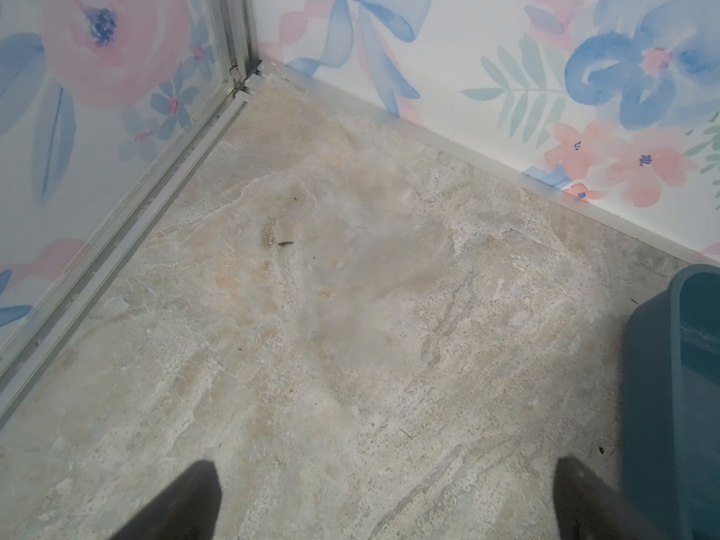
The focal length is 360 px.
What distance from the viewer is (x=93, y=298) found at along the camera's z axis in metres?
0.290

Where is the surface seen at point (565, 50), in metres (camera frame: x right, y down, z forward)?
(0.184, -0.184, 0.310)

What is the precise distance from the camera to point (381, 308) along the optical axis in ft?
1.026

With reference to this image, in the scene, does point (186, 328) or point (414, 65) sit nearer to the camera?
point (186, 328)

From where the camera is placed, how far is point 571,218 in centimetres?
38.4

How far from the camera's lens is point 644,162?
358mm

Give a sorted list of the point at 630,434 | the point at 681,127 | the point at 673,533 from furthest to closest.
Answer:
the point at 681,127 > the point at 630,434 > the point at 673,533

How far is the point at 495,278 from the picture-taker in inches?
13.41

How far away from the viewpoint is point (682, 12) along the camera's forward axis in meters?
0.260

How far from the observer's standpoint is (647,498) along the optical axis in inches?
9.46

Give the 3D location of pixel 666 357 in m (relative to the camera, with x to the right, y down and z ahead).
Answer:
(0.230, 0.061, 0.256)

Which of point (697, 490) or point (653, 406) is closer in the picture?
point (653, 406)

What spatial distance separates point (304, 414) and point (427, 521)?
0.112 metres

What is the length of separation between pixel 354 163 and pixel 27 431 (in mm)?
310

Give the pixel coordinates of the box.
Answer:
[662, 331]

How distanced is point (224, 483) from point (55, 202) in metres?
0.241

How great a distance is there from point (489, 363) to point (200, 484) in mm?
266

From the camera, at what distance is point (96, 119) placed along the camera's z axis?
1.017ft
